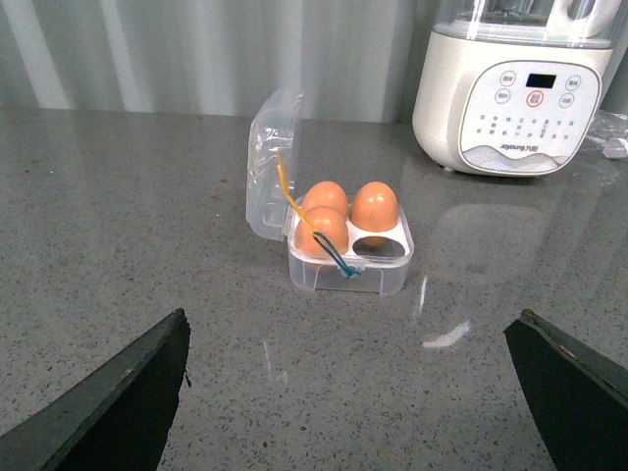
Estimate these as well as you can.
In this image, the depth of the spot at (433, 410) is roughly 22.7 cm.
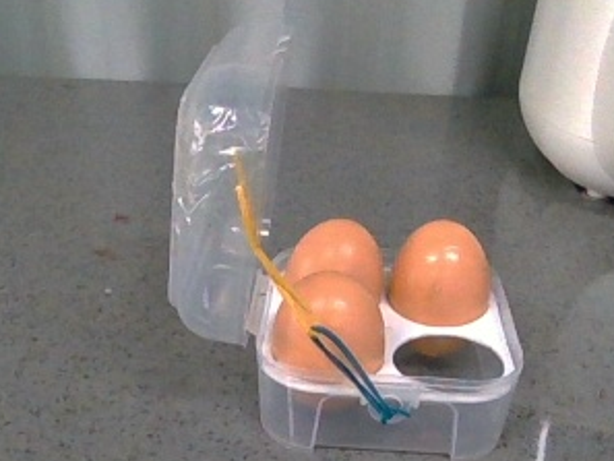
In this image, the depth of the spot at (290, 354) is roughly 29.3 cm.
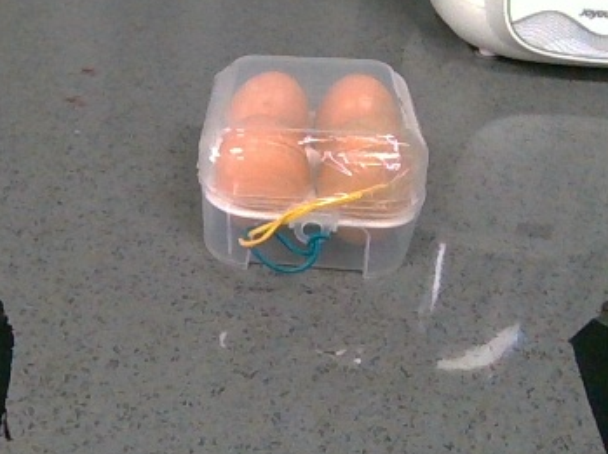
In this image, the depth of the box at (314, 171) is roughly 29.3 cm.
